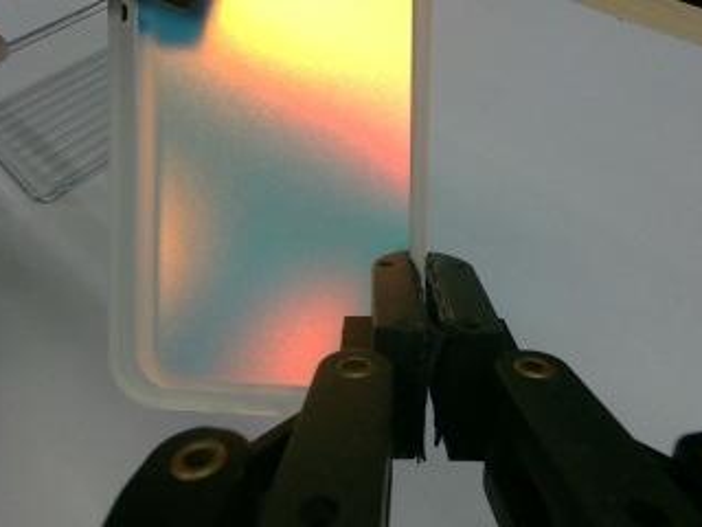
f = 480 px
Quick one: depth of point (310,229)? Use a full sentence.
In camera coordinates, point (310,229) has a depth of 10 cm.
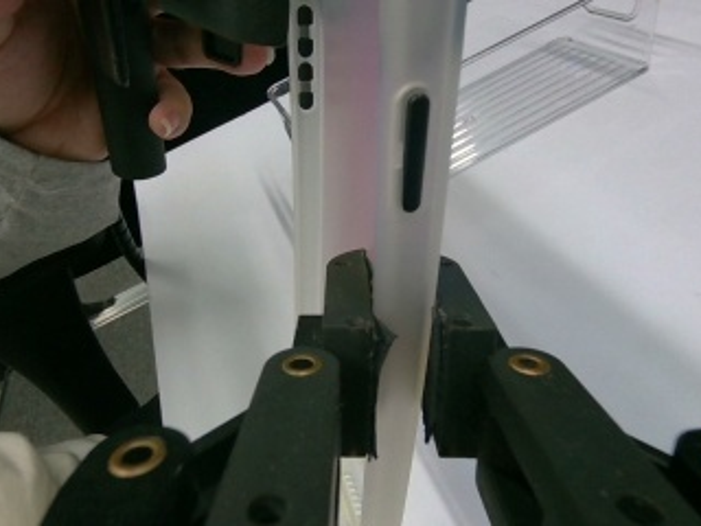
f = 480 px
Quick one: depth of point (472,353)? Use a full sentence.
In camera coordinates, point (472,353) has a depth of 7 cm.
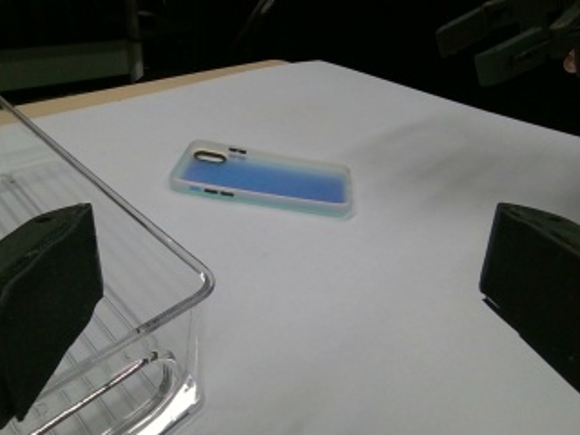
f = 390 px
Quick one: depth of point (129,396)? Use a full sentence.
In camera coordinates, point (129,396) has a depth of 15 cm.
